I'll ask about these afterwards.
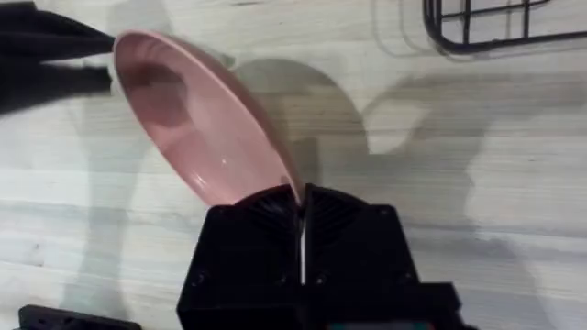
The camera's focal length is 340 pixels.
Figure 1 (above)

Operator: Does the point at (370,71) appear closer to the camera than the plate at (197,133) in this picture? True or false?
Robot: false
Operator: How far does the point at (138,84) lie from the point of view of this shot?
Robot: around 21.3 cm
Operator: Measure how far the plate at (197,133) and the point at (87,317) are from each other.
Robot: around 38.5 cm
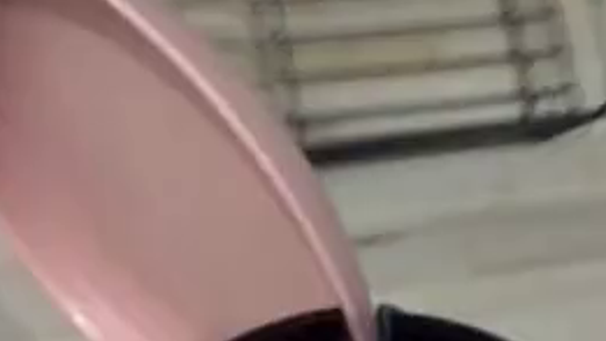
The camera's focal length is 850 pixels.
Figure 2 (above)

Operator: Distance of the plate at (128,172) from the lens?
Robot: around 22.2 cm
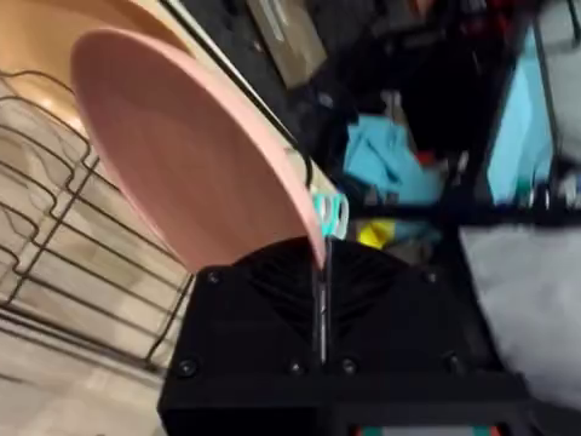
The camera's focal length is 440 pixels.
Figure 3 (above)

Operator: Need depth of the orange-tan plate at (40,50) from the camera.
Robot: around 37.3 cm
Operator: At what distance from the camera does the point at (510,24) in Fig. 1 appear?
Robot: around 28.7 cm
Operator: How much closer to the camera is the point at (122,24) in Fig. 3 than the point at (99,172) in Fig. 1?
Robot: 7.7 cm
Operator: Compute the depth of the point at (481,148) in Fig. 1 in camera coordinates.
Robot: around 30.5 cm
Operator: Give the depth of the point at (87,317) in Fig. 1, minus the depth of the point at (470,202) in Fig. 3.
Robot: -96.4 cm
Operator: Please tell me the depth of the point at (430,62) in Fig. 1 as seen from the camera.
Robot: around 30.8 cm
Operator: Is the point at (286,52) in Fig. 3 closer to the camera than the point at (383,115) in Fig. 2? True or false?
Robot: false
